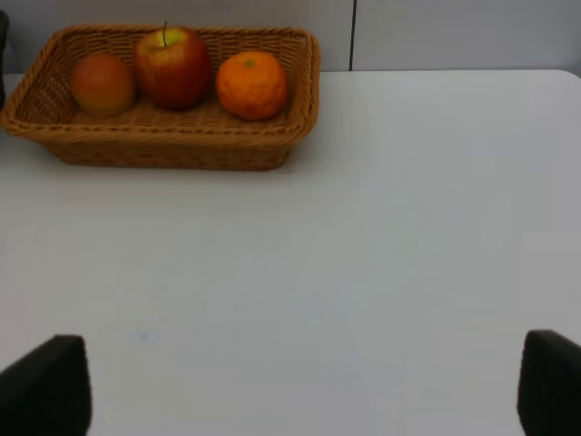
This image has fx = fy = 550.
(1) if the fingers only open to 14 centimeters, is the red apple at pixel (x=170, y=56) too wide for them?
a) No
b) Yes
Solution: a
(2) For moving the red apple to the tan basket at pixel (x=202, y=136), state the direction in the image: up or down.
a) down
b) up
Solution: a
(3) Please say whether the tangerine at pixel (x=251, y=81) is too wide for gripper fingers that open to 14 centimeters.
a) No
b) Yes
Solution: a
